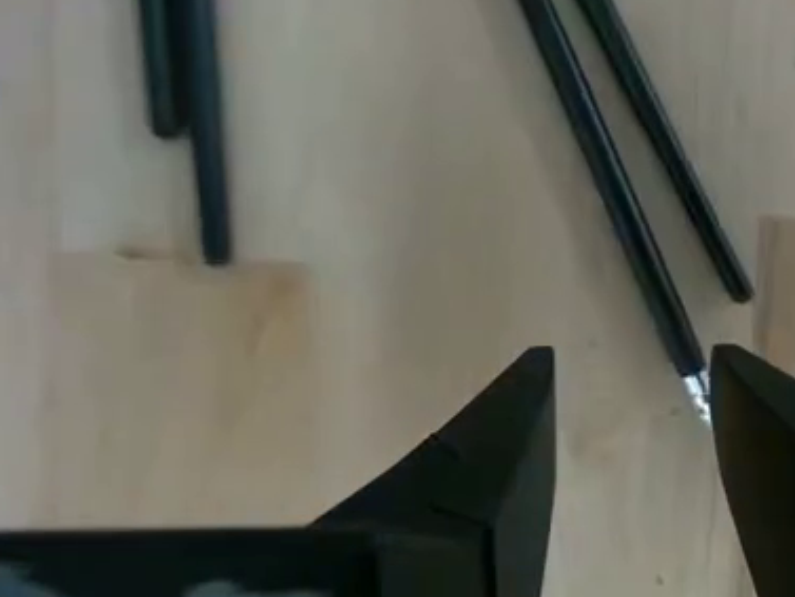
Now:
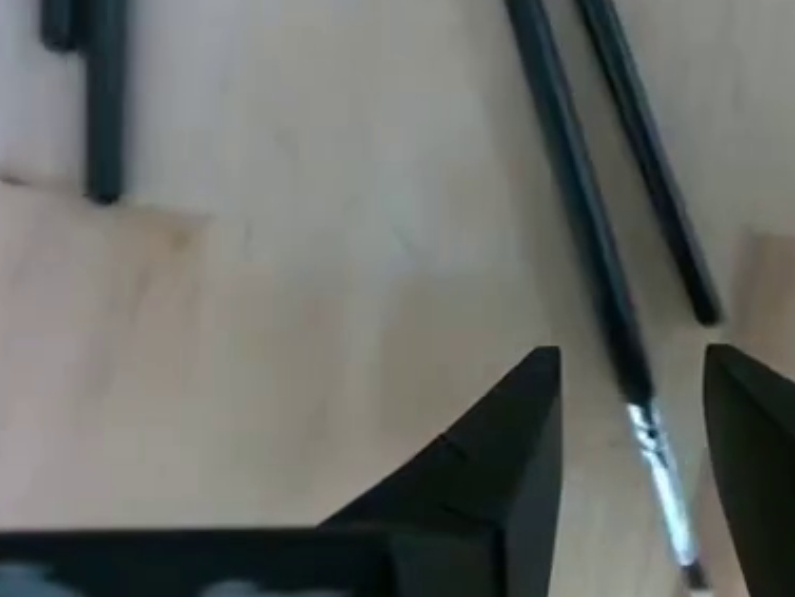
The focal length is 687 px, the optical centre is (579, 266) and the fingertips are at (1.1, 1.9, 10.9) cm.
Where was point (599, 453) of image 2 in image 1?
[662, 421]
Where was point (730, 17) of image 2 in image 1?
[731, 43]
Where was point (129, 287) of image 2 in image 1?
[247, 335]
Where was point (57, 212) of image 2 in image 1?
[176, 276]
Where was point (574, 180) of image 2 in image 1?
[619, 198]
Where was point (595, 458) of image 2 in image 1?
[659, 427]
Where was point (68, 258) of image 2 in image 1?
[191, 316]
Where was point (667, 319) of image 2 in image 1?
[708, 302]
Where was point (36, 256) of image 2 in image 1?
[162, 317]
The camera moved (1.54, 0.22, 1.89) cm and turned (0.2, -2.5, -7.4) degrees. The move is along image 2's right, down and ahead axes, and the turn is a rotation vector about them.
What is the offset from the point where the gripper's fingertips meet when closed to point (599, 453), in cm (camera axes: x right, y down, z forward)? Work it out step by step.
In image 1: (662, 421)
Lens distortion: small
Corrected for the turn = (662, 421) rotated by (-0.2, 2.5, 7.4) degrees = (672, 436)
Shift in x = 672 - 599 = 73 px
Pixels from centre = 672 - 579 = 93 px
Depth = (focal length * move right - pixels from centre * move ahead) / shift = (687 * 1.54 - 93 * 1.89) / 73 = (1057.98 - 175.77) / 73 = 882.21 / 73 = 12.1 cm
Right of the camera = (x - centre x) * depth / focal length = (599 - 579) * 12.1 / 687 = 0.4 cm
Down from the camera = (y - centre y) * depth / focal length = (453 - 266) * 12.1 / 687 = 3.3 cm
Offset = (right, down, depth) - fingertips = (0.4, 3.3, 12.1) - (1.1, 1.9, 10.9) = (-0.7, 1.4, 1.2) cm
Between the fingers? maybe
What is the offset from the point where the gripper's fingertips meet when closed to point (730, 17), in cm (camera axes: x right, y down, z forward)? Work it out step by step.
In image 1: (731, 43)
Lens distortion: small
Corrected for the turn = (731, 43) rotated by (-0.2, 2.5, 7.4) degrees = (790, 67)
Shift in x = 790 - 730 = 60 px
Pixels from centre = 790 - 579 = 211 px
Depth = (focal length * move right - pixels from centre * move ahead) / shift = (687 * 1.54 - 211 * 1.89) / 60 = (1057.98 - 398.79) / 60 = 659.19 / 60 = 11.0 cm
Right of the camera = (x - centre x) * depth / focal length = (730 - 579) * 11.0 / 687 = 2.4 cm
Down from the camera = (y - centre y) * depth / focal length = (17 - 266) * 11.0 / 687 = -4.0 cm
Offset = (right, down, depth) - fingertips = (2.4, -4.0, 11.0) - (1.1, 1.9, 10.9) = (1.3, -5.9, 0.1) cm
Between the fingers? no
